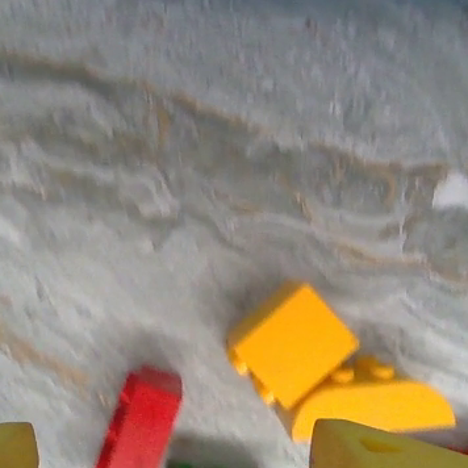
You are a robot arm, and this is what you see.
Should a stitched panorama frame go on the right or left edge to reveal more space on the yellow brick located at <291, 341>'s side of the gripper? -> Right
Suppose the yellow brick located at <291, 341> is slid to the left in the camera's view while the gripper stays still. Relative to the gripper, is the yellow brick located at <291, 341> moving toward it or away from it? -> Toward it
